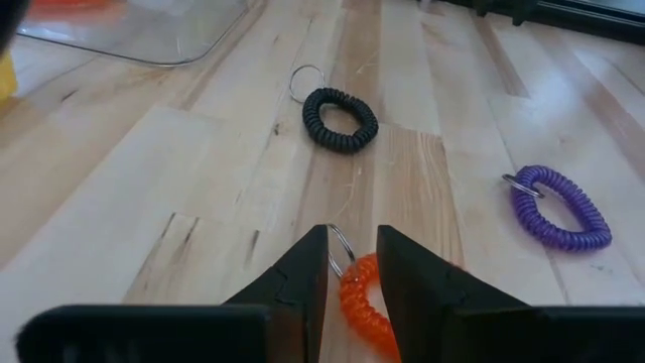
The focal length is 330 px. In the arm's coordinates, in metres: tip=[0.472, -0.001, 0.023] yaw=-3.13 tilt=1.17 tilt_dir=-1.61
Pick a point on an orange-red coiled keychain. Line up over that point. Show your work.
Orange-red coiled keychain: pixel (370, 324)
Going straight down, the gripper lands at: (344, 279)
Offset right in the image ≈ 0.008 m
Offset up in the image ≈ -0.017 m
Image right, in the arm's axes = (cos(yaw), sin(yaw)) = (cos(-3.13), sin(-3.13)) = (-1.000, -0.012)
Image up, in the arm's axes = (-sin(yaw), cos(yaw)) = (0.012, -1.000)
Move = offset right * image right + offset up * image up = 0.008 * (-1.000, -0.012) + (-0.017) * (0.012, -1.000) = (-0.008, 0.017) m
Goal = tip + move = (0.472, -0.001) + (-0.008, 0.017) = (0.464, 0.016) m
Length of the move = sqrt((-0.008)^2 + 0.017^2) = 0.019 m
Lined up before the move (within 0.02 m)? 0.019 < 0.02, so yes
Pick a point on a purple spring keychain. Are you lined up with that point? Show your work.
Purple spring keychain: pixel (590, 240)
Going straight down, the gripper lands at: (344, 279)
Offset right in the image ≈ 0.122 m
Offset up in the image ≈ 0.030 m
Image right, in the arm's axes = (cos(yaw), sin(yaw)) = (cos(-3.13), sin(-3.13)) = (-1.000, -0.012)
Image up, in the arm's axes = (-sin(yaw), cos(yaw)) = (0.012, -1.000)
Move = offset right * image right + offset up * image up = 0.122 * (-1.000, -0.012) + 0.030 * (0.012, -1.000) = (-0.122, -0.031) m
Goal = tip + move = (0.472, -0.001) + (-0.122, -0.031) = (0.350, -0.032) m
Length of the move = sqrt((-0.122)^2 + (-0.031)^2) = 0.126 m
Lined up (within 0.02 m)? 0.126 >= 0.02, so no
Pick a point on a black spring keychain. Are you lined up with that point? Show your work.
Black spring keychain: pixel (346, 144)
Going straight down, the gripper lands at: (344, 279)
Offset right in the image ≈ 0.003 m
Offset up in the image ≈ 0.079 m
Image right, in the arm's axes = (cos(yaw), sin(yaw)) = (cos(-3.13), sin(-3.13)) = (-1.000, -0.012)
Image up, in the arm's axes = (-sin(yaw), cos(yaw)) = (0.012, -1.000)
Move = offset right * image right + offset up * image up = 0.003 * (-1.000, -0.012) + 0.079 * (0.012, -1.000) = (-0.002, -0.079) m
Goal = tip + move = (0.472, -0.001) + (-0.002, -0.079) = (0.470, -0.080) m
Length of the move = sqrt((-0.002)^2 + (-0.079)^2) = 0.079 m
Lined up (within 0.02 m)? 0.079 >= 0.02, so no
